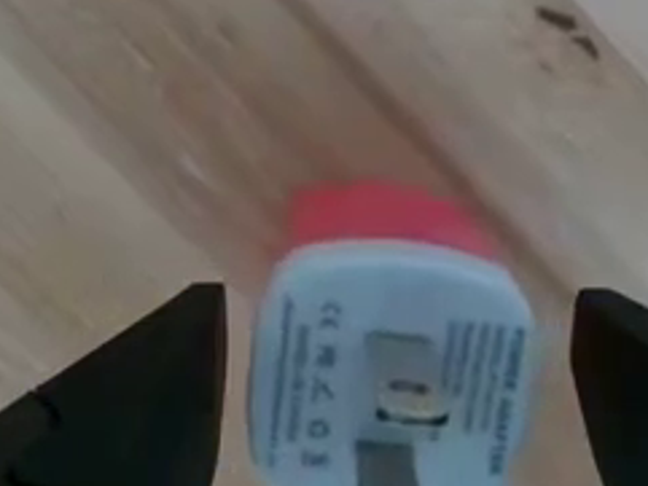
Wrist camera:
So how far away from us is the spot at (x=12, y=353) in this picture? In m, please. ~0.132 metres
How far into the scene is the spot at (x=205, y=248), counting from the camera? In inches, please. ~5.0 inches
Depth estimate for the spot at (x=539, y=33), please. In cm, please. ~11.6 centimetres
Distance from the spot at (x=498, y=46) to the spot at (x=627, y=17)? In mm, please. ~18 millimetres
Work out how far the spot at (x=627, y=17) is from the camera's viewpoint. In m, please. ~0.115 metres
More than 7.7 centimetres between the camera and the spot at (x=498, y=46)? yes
